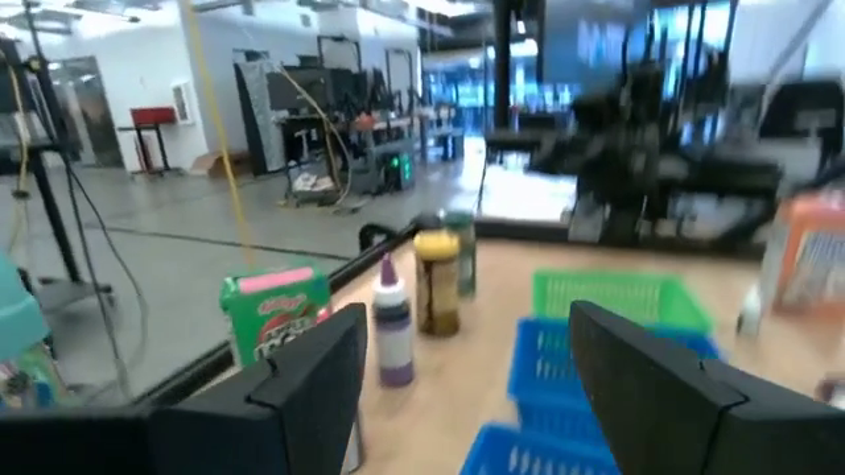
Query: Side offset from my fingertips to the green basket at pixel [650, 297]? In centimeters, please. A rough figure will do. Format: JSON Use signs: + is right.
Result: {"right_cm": 23}
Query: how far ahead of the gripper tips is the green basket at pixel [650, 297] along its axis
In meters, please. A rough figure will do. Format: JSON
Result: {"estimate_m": 0.32}
